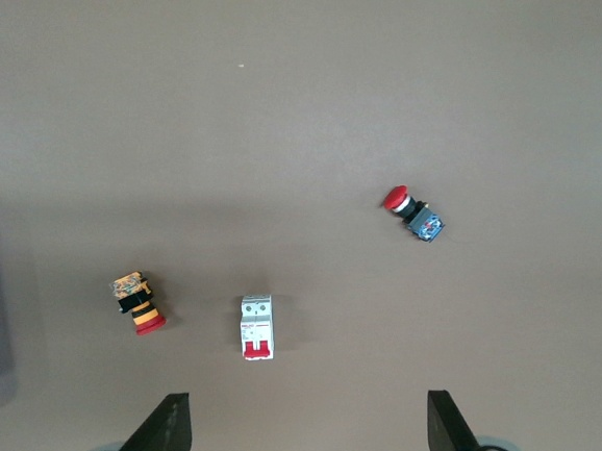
Input: How much should the hand move up or down, in its own frame, to line up with the red push-button located at x=410, y=211?
(1) up 6.9 cm
(2) down 6.9 cm
Output: (1) up 6.9 cm
Input: Left/right offset of the white-and-red breaker located at x=257, y=328 with respect to the end effector?
(1) left 8.0 cm
(2) right 8.0 cm
Output: (1) left 8.0 cm
Input: How far is the orange-and-red button located at x=139, y=302 from where the picture was taken?
(1) 70.8 cm
(2) 49.7 cm
Output: (2) 49.7 cm
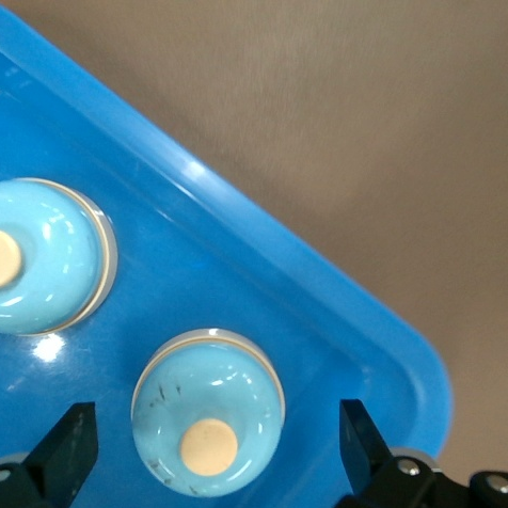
Input: How far is the blue bell located at x=208, y=425 from where the picture was taken?
(1) 7.0 cm
(2) 14.5 cm
Output: (2) 14.5 cm
